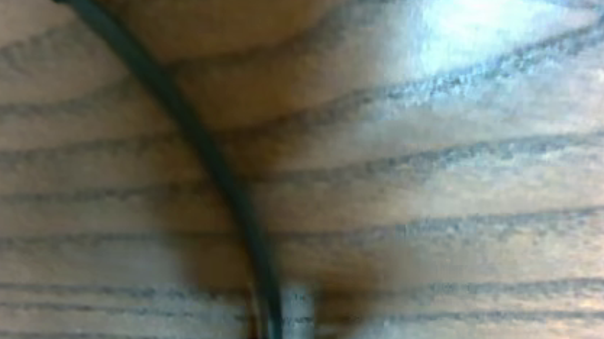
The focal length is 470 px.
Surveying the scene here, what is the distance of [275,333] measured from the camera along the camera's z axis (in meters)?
0.092

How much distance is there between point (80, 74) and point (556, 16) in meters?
0.076

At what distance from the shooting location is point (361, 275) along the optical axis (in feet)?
0.289

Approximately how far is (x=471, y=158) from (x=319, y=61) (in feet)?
0.101

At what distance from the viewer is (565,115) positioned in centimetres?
7.9

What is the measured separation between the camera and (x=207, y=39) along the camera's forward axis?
0.075m

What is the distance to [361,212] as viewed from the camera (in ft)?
0.277

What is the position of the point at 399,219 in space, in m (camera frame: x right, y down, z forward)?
(0.017, 0.009, 0.085)

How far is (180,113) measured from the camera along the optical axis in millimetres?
79

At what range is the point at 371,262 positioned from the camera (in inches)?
3.43

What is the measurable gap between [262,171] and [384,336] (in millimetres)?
42

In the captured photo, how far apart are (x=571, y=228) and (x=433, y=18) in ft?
0.149

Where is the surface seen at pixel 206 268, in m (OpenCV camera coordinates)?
(-0.018, 0.019, 0.088)

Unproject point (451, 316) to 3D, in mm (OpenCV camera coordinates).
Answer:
(29, 29, 91)

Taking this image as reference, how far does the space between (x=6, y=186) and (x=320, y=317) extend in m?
0.063

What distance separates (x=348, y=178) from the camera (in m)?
0.082

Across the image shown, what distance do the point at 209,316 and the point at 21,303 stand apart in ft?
0.124

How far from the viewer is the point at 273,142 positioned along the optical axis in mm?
80
